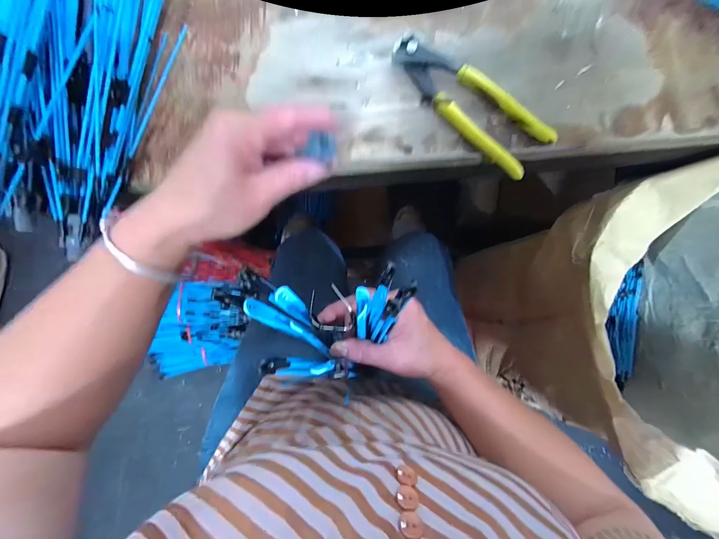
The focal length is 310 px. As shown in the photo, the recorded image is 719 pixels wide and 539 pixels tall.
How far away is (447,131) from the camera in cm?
28.6

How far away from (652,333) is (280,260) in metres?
0.795

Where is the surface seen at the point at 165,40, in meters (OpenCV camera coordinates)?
(-0.192, -0.227, 0.305)

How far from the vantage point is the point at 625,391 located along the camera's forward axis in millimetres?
709

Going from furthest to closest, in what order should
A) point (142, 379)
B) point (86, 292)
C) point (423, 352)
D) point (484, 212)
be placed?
1. point (142, 379)
2. point (484, 212)
3. point (423, 352)
4. point (86, 292)

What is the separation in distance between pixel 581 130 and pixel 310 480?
1.179ft

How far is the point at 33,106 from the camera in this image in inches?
9.08

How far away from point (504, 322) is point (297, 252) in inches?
17.23

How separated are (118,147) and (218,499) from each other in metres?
0.284

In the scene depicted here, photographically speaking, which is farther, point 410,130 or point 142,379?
point 142,379

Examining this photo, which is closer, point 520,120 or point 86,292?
point 86,292

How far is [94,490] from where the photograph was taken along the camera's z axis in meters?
0.928

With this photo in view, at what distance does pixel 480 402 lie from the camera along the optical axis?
0.272 metres

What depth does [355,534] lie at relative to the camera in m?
0.144

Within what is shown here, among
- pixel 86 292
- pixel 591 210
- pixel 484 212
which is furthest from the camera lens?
pixel 484 212

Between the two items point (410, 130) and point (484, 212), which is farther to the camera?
point (484, 212)

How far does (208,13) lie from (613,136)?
1.352ft

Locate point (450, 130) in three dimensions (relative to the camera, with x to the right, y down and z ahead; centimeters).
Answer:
(8.4, -12.9, 28.6)

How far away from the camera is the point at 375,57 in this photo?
300 millimetres

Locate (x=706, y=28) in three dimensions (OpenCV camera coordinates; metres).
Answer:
(0.348, -0.242, 0.309)

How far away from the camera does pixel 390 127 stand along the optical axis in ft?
0.951

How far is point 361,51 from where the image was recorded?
11.89 inches

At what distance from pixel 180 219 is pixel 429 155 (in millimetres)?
213
